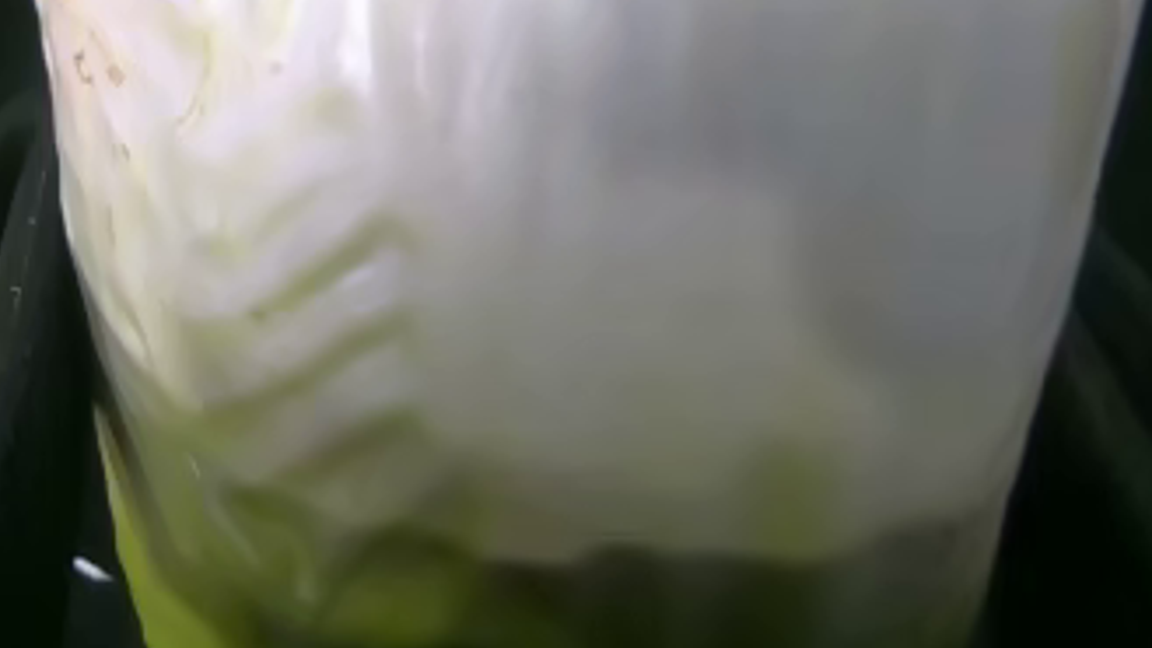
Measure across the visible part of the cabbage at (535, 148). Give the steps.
Actual size ≈ 7.2 cm
Endpoints: (57, 148), (1104, 148)
Size in pixels = 1104 - 57 = 1047 px
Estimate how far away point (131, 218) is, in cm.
7.8
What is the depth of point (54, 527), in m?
0.089
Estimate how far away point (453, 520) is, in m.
0.074
